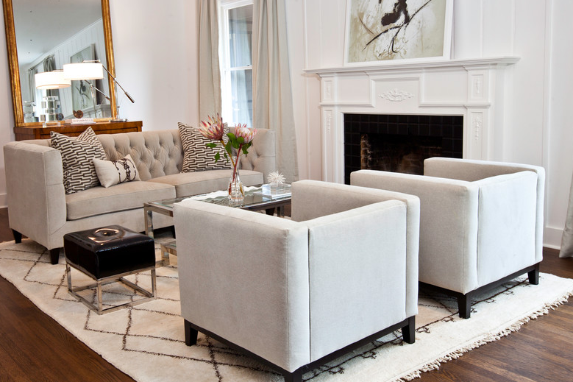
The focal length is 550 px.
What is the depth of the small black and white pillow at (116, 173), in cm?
432.8
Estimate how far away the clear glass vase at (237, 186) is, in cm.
373.4
